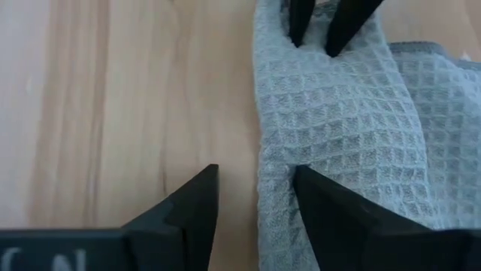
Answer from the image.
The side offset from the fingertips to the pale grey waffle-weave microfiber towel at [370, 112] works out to 4.8 centimeters right.
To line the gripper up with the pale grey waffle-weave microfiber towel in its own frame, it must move 2.8 centimeters up.
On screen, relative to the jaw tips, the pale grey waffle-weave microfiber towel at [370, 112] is higher.
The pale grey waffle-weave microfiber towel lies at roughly 10.8 centimeters from the camera.
